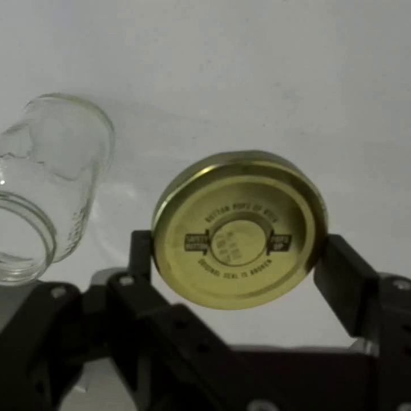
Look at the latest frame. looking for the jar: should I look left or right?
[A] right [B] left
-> [B] left
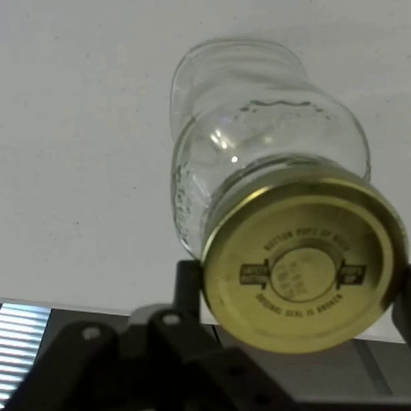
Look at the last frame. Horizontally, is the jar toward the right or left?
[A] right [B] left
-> [A] right
